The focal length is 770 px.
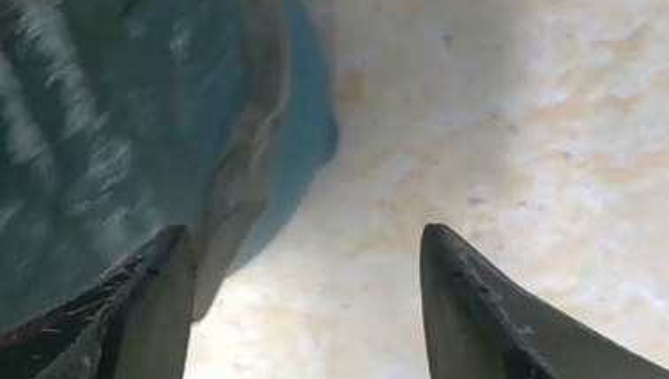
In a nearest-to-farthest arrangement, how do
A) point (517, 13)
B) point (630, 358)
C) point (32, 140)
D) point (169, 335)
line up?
point (630, 358) → point (169, 335) → point (32, 140) → point (517, 13)

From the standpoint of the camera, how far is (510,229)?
39.0 cm

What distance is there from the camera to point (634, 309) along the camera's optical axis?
371mm

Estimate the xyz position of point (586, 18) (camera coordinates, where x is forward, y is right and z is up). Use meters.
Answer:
(0.366, 0.122, 0.083)

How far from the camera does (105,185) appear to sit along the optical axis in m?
0.18

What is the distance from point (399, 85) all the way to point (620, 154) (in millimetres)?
116

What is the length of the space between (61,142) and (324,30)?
0.865ft

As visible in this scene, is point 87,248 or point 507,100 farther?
point 507,100

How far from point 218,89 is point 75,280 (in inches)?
2.41

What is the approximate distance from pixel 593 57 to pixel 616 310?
12.3 centimetres

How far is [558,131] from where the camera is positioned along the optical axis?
0.38 meters

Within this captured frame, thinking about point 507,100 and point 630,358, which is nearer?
point 630,358

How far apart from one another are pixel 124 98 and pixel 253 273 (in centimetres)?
27.6

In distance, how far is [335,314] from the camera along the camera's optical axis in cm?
43.0

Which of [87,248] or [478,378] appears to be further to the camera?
[87,248]

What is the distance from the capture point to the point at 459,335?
0.11 meters

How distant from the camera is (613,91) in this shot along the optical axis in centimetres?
36.5

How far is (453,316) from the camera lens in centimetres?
11.1

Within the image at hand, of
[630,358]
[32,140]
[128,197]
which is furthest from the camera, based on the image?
[128,197]

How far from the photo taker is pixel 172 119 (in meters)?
0.19

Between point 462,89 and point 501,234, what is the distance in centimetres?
7.6

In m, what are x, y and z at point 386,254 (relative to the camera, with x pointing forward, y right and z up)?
(0.415, 0.028, -0.034)

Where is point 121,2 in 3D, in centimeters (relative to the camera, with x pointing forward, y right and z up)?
(17.4, -4.9, 4.3)
